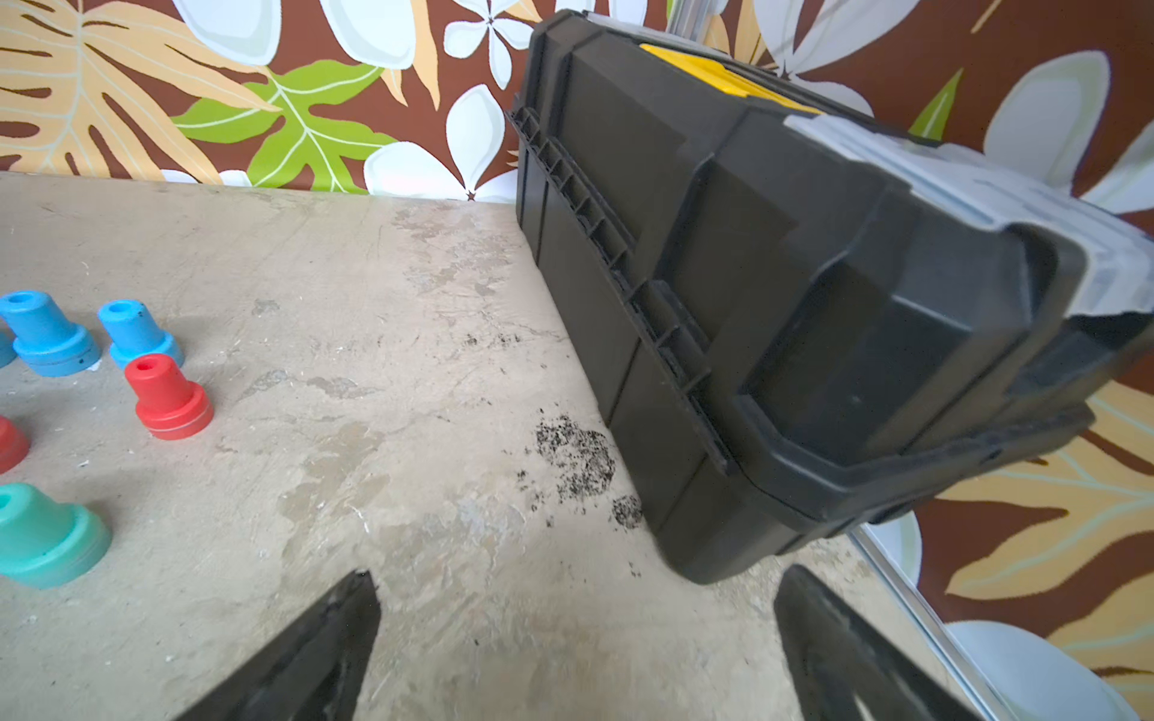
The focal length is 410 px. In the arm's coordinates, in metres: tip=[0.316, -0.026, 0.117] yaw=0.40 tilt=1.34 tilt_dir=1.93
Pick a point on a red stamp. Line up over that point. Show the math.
Red stamp: pixel (167, 399)
Where the gripper would land: (524, 710)
Offset right in the image ≈ -0.188 m
Offset up in the image ≈ 0.096 m
Image right, in the arm's axes = (cos(yaw), sin(yaw)) = (cos(0.40), sin(0.40)) = (0.921, 0.389)
Image up, in the arm's axes = (-sin(yaw), cos(yaw)) = (-0.389, 0.921)
Move = offset right × image right + offset up × image up = -0.188 × (0.921, 0.389) + 0.096 × (-0.389, 0.921) = (-0.210, 0.015) m
Target = tip + move = (0.316, -0.026) + (-0.210, 0.015) = (0.106, -0.011) m
Distance to move = √((-0.210)² + 0.015²) = 0.211 m
Lined up before moving (within 0.02 m)? 0.211 ≥ 0.02, so no
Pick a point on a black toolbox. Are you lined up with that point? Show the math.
Black toolbox: pixel (781, 280)
Where the gripper would land: (524, 710)
Offset right in the image ≈ 0.055 m
Offset up in the image ≈ 0.072 m
Image right, in the arm's axes = (cos(yaw), sin(yaw)) = (cos(0.40), sin(0.40)) = (0.921, 0.389)
Image up, in the arm's axes = (-sin(yaw), cos(yaw)) = (-0.389, 0.921)
Move = offset right × image right + offset up × image up = 0.055 × (0.921, 0.389) + 0.072 × (-0.389, 0.921) = (0.023, 0.088) m
Target = tip + move = (0.316, -0.026) + (0.023, 0.088) = (0.339, 0.062) m
Distance to move = √(0.023² + 0.088²) = 0.091 m
Lined up (within 0.02 m)? 0.091 ≥ 0.02, so no
